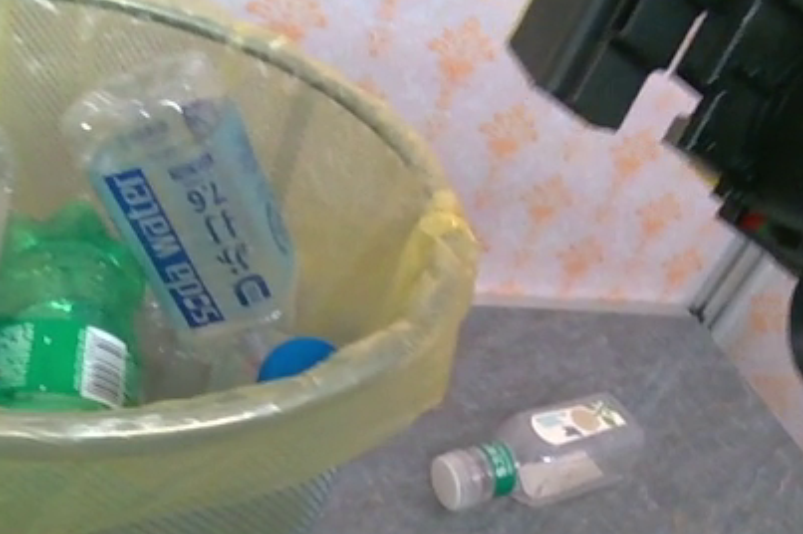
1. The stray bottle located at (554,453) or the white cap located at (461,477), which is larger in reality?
stray bottle
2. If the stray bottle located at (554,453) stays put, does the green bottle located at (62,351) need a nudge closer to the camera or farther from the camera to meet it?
farther
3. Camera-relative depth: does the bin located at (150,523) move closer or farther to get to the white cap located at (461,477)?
farther
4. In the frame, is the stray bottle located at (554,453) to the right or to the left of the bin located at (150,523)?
right
